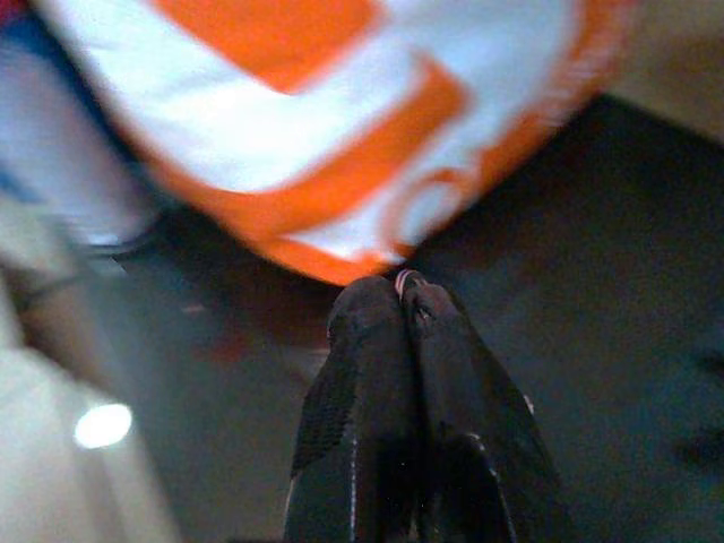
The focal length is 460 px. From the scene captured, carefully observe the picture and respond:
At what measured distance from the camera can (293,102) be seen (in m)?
0.188

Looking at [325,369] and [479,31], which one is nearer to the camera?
[325,369]

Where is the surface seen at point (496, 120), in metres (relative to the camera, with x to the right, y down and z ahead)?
(0.071, -0.082, 0.250)

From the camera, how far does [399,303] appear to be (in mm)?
87

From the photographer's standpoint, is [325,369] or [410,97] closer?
[325,369]

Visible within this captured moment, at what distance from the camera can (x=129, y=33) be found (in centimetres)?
16.9

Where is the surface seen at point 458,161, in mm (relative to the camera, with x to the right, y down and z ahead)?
(51, -60, 252)

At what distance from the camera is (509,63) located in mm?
230

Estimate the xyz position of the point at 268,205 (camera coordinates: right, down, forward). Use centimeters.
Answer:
(-4.8, -3.2, 22.8)

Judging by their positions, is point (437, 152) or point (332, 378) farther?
point (437, 152)

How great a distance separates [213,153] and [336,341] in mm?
160

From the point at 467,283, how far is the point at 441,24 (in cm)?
14.2

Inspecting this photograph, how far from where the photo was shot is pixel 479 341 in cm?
7.3

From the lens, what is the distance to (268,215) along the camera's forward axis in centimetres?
23.4

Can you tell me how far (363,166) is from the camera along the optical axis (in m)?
0.220

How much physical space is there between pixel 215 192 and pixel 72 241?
0.191 m

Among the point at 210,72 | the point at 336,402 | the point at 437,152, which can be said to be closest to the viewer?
the point at 336,402

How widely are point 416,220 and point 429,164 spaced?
35 millimetres

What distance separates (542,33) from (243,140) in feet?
0.520

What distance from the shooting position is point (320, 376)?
0.229ft

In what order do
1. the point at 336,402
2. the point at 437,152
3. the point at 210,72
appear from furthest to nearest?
the point at 437,152
the point at 210,72
the point at 336,402

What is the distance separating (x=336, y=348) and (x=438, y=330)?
0.64 inches

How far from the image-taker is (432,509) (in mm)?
62
